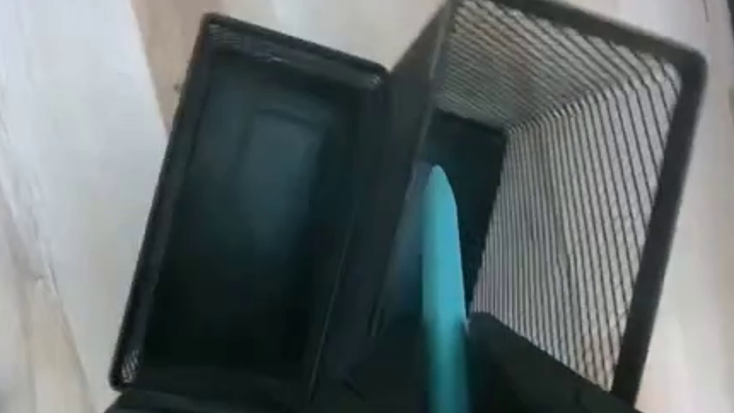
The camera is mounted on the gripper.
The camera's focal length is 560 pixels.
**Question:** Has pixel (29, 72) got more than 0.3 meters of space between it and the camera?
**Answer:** Nope

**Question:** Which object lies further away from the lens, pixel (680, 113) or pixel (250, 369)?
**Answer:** Pixel (250, 369)

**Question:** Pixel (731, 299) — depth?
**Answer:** Approximately 0.226 meters

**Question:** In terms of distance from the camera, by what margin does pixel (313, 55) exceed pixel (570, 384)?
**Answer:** Approximately 0.118 meters

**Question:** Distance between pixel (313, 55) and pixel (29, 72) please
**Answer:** Approximately 0.088 meters

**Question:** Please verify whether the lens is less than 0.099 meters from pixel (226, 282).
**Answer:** Nope

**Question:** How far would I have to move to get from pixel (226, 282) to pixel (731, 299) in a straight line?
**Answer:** Approximately 0.207 meters

